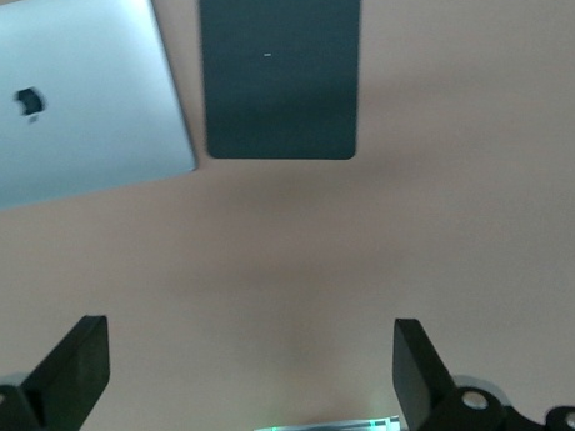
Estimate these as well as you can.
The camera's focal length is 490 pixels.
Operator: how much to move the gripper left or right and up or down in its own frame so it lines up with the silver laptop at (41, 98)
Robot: left by 9.6 inches / up by 3.3 inches
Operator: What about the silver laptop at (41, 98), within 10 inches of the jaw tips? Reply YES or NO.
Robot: NO
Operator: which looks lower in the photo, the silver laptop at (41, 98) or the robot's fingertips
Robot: the robot's fingertips
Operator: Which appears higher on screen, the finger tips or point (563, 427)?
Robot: the finger tips
